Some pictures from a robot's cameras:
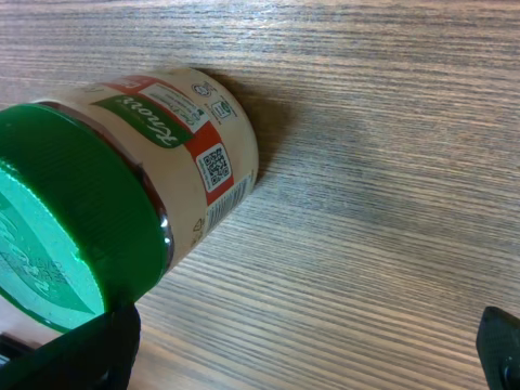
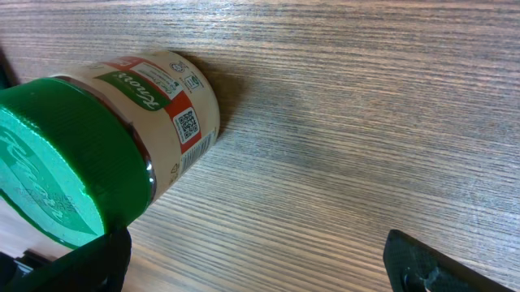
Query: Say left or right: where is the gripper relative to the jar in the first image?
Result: Right.
